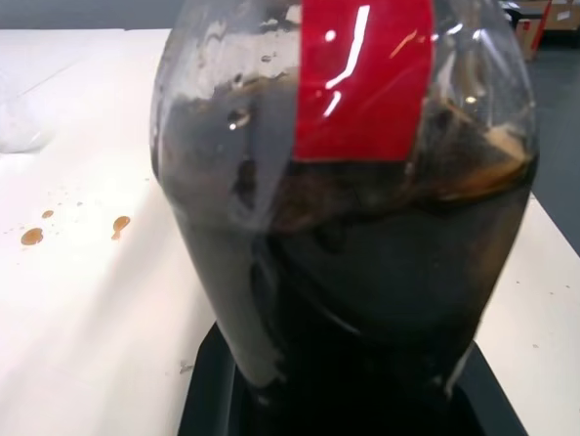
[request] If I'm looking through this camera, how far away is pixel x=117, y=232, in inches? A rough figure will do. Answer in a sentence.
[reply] The distance from the camera to pixel x=117, y=232 is 8 in.
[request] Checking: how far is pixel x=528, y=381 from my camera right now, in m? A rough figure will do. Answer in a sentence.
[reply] The range from the camera to pixel x=528, y=381 is 0.13 m.
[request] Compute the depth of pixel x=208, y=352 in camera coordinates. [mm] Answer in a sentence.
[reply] Seen from the camera, pixel x=208, y=352 lies at a depth of 74 mm.
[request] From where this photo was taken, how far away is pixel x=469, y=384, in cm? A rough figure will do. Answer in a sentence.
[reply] The z-distance from the camera to pixel x=469, y=384 is 7 cm.
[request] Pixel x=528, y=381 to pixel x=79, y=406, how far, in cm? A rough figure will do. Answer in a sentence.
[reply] Measured in 3D, the distance from pixel x=528, y=381 to pixel x=79, y=406 is 16 cm.
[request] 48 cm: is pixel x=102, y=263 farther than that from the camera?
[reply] no
